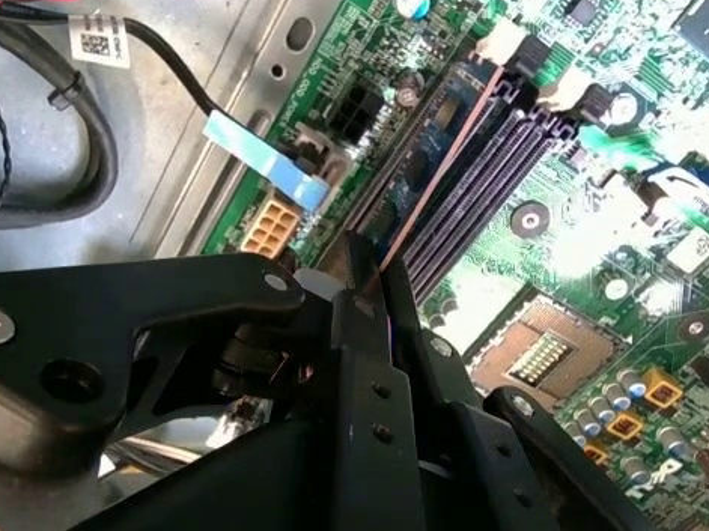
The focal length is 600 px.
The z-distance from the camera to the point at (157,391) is 9.6 cm.
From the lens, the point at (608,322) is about 20.2 cm away.
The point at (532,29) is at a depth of 15.6 cm.
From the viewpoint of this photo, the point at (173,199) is 19.1 cm away.
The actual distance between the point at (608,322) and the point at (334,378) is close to 14.1 cm.
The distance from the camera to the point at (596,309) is 20.0 cm.
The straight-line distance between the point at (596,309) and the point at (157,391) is 15.3 cm.
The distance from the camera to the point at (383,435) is 8.4 cm.
